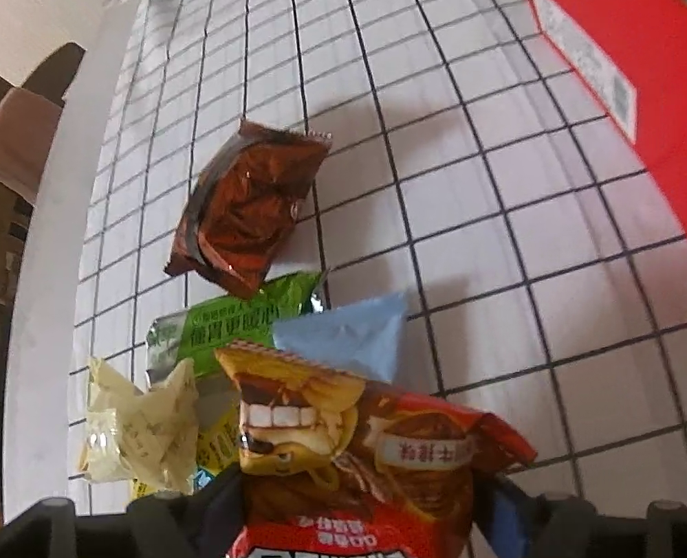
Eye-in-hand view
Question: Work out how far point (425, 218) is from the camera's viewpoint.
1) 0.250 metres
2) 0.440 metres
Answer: 1)

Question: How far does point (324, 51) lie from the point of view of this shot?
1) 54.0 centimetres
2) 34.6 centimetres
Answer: 2)

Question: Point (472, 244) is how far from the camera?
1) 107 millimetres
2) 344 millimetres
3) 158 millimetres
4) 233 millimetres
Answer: 4)

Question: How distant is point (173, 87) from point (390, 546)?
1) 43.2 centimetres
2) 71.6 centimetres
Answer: 1)

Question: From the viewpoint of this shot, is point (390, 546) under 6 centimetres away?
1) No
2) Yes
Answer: 1)

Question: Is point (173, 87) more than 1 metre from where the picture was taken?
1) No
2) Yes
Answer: 1)

